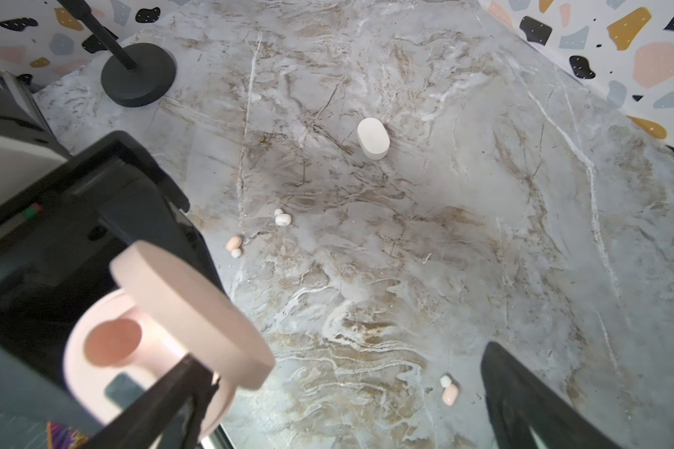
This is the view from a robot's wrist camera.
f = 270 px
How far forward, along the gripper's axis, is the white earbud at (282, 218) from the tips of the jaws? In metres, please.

0.266 metres

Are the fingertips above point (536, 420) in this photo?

yes

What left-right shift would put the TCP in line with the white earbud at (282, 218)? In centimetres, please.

left 8.8 centimetres

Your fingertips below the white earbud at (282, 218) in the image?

yes

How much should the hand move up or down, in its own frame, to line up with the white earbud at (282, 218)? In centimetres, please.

down 9.9 centimetres

